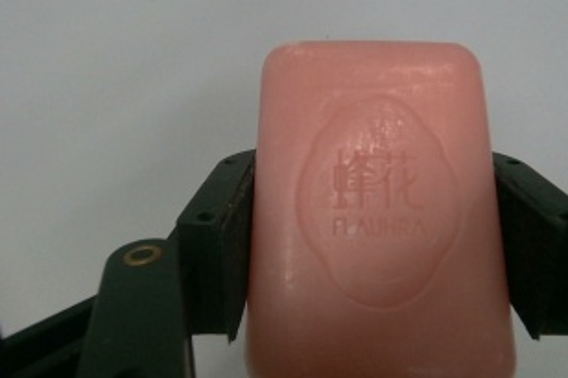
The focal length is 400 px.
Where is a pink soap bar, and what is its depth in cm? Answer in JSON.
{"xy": [380, 301], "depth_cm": 6.8}
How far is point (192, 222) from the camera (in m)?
0.066
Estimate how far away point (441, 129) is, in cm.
7.6
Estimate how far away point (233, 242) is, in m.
0.071
